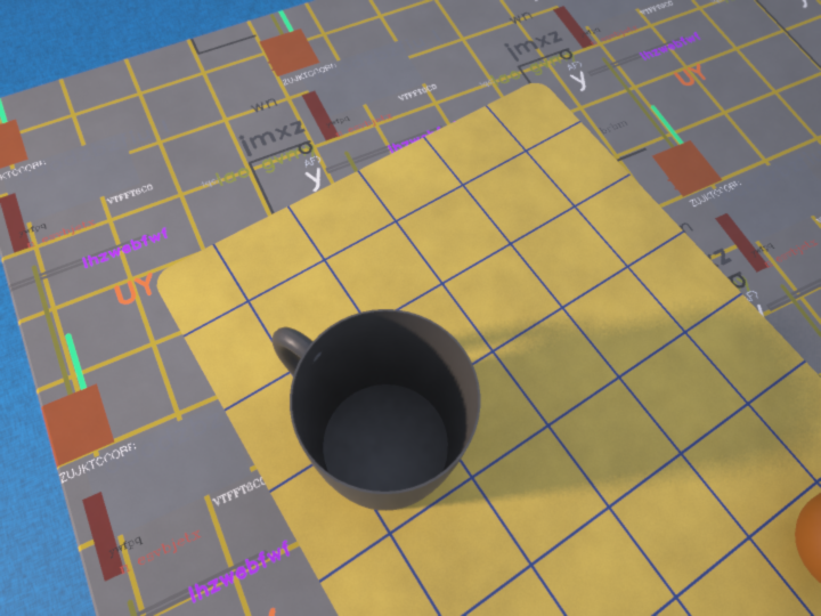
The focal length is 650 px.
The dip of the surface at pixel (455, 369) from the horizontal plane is 88°.
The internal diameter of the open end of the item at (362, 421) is 8.2 cm.
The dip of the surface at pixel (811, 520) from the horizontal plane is 80°.
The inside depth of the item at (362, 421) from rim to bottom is 9.4 cm.
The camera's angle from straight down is 24°.
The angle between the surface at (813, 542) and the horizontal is 79°.
